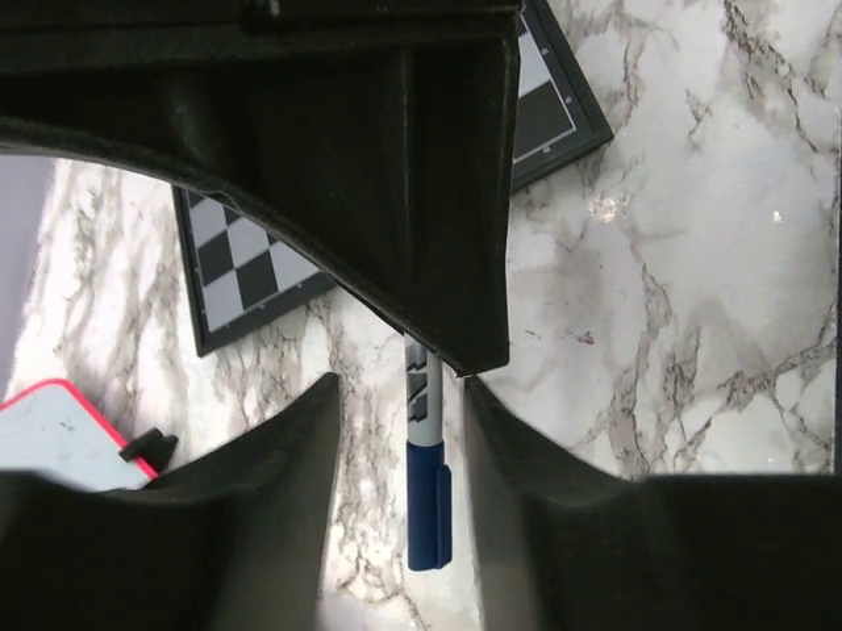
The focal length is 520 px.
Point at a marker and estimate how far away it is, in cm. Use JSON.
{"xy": [424, 487], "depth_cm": 14.3}
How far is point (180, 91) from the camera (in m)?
0.081
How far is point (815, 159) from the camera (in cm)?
24.0
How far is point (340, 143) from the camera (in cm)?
9.8
